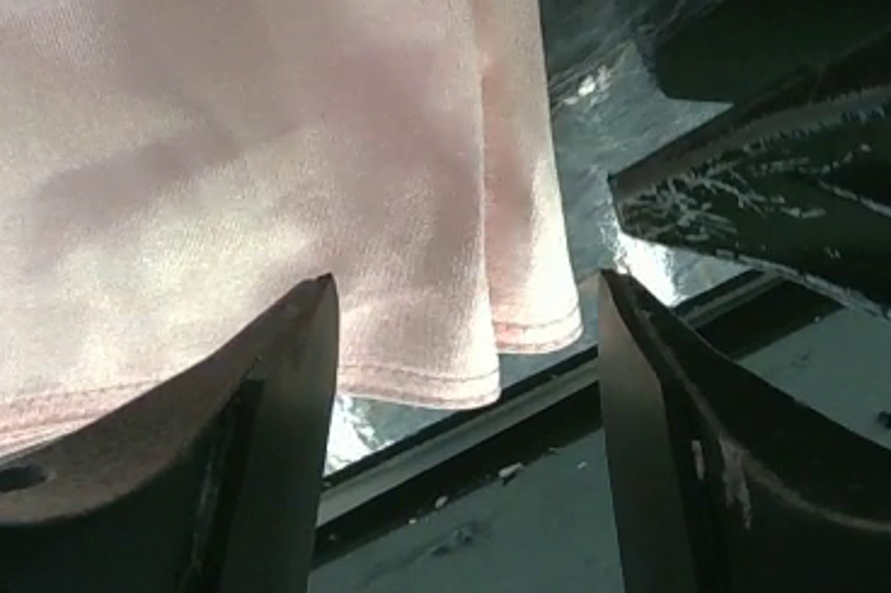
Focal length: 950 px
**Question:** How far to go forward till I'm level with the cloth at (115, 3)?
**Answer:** 3.6 centimeters

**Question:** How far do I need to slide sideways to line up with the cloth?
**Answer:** left: 5.5 centimeters

